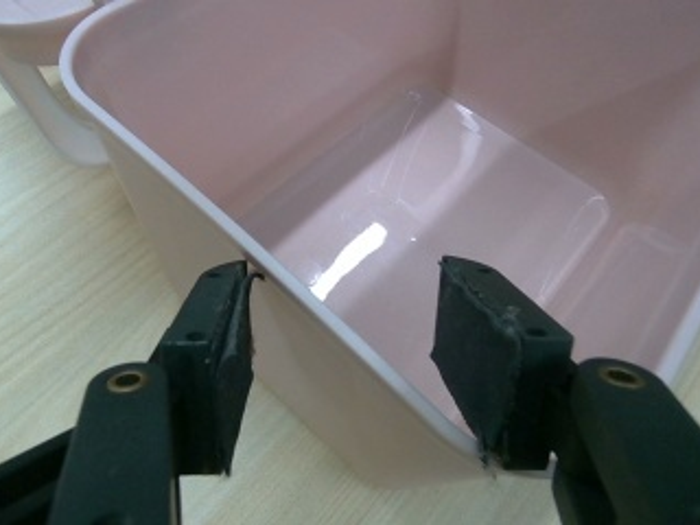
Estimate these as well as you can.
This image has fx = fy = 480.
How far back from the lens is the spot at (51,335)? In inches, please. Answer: 8.1 inches, roughly.
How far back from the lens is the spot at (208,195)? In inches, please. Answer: 8.4 inches, roughly.
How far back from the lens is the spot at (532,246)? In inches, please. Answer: 10.1 inches, roughly.
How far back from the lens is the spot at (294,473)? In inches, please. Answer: 7.5 inches, roughly.
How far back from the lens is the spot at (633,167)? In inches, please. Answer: 10.1 inches, roughly.
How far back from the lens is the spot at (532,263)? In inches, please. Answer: 9.9 inches, roughly.
